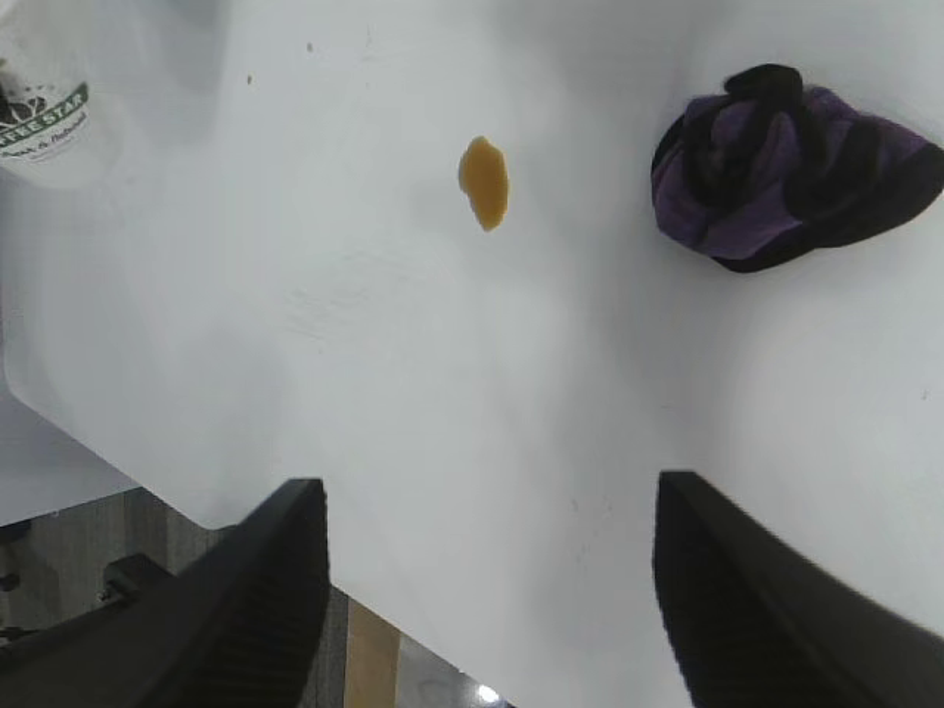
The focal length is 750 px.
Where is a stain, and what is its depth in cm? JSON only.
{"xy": [483, 176], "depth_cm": 37.4}
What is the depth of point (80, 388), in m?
0.62
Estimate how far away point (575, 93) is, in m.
0.34
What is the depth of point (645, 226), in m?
0.33
